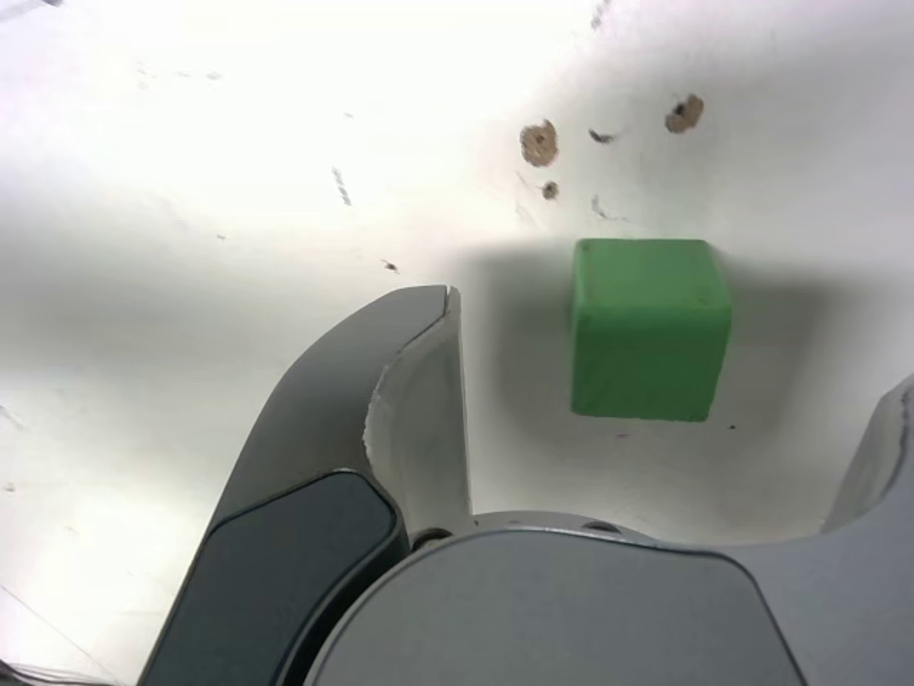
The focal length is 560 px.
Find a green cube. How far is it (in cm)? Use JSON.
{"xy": [651, 299], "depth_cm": 14.4}
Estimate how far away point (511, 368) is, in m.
0.21
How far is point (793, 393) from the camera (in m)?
0.20
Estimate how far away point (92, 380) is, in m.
0.25
